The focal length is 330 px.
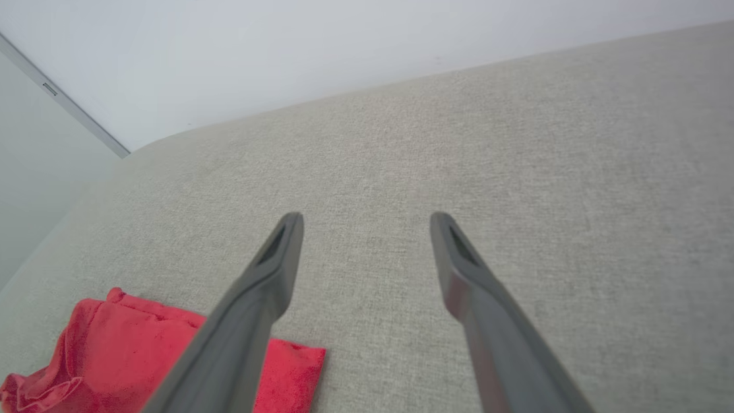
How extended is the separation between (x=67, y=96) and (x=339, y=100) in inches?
36.12

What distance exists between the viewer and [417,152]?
28.3 cm

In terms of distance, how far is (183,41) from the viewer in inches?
24.55

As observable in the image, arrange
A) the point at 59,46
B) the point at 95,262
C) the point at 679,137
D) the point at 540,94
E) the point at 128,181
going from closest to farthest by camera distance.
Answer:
the point at 679,137 → the point at 540,94 → the point at 95,262 → the point at 128,181 → the point at 59,46

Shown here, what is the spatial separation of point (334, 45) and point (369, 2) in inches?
3.70

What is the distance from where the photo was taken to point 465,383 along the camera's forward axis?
6.32 inches

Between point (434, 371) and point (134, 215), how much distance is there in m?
0.411

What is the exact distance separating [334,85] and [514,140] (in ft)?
1.435

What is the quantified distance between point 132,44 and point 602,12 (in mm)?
855

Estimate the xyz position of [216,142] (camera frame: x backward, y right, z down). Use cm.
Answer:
(-47.5, -22.3, -9.5)

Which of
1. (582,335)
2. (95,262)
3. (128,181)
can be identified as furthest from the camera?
(128,181)

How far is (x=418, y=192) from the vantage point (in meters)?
0.251

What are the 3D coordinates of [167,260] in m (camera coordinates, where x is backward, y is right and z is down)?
(-0.311, -0.194, 0.052)

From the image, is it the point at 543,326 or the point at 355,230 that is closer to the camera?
the point at 543,326

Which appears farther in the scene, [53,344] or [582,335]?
[53,344]

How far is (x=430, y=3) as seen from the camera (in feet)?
1.539

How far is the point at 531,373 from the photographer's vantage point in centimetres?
5.9

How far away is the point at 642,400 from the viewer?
0.438 feet

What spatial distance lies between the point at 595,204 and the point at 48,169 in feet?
3.995

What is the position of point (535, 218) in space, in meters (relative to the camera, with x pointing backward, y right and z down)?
(-0.202, 0.105, 0.007)

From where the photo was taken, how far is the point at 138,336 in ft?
0.761

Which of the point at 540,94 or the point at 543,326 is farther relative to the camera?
the point at 540,94

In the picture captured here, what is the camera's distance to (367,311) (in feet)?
0.663
